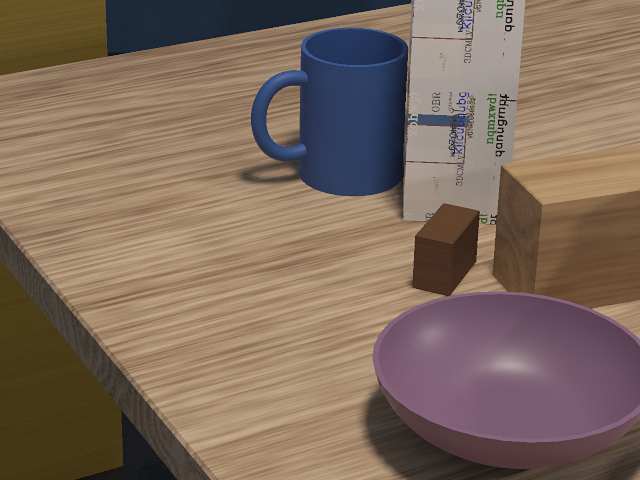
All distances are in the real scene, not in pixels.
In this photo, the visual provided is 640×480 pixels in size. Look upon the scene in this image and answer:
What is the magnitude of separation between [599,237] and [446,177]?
0.133 m

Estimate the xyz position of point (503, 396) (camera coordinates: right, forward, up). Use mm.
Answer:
(97, 910, -83)

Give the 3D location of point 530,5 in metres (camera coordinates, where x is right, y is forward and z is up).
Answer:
(0.178, 1.456, 0.198)

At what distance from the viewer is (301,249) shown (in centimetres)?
106.0

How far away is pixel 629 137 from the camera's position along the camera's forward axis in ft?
4.000

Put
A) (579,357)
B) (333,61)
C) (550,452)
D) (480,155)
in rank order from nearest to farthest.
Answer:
(550,452)
(579,357)
(480,155)
(333,61)

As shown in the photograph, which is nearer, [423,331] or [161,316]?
[423,331]

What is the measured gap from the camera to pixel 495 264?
1028 mm

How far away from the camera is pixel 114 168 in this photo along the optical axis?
1.156 m

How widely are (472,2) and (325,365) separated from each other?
0.243 m

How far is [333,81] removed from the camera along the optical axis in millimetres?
1092

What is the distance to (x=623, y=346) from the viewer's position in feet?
2.961

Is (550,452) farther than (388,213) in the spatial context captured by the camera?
No

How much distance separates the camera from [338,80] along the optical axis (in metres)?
1.090

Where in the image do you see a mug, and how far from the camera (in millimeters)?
(344, 111), 1099 millimeters

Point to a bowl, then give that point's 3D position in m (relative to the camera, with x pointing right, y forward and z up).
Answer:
(511, 377), at (0.103, 0.925, -0.074)

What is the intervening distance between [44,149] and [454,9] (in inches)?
12.53

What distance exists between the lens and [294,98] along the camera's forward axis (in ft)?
4.162

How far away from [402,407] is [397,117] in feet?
1.056
